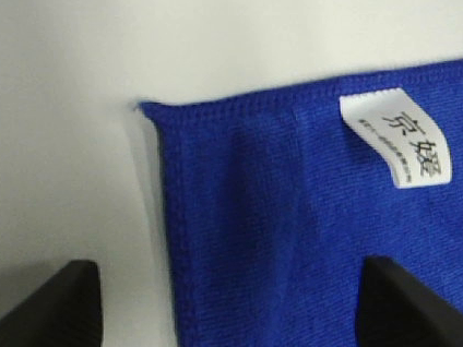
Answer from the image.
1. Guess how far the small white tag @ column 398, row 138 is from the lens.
14.6 centimetres
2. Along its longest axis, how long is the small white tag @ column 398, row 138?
3.3 centimetres
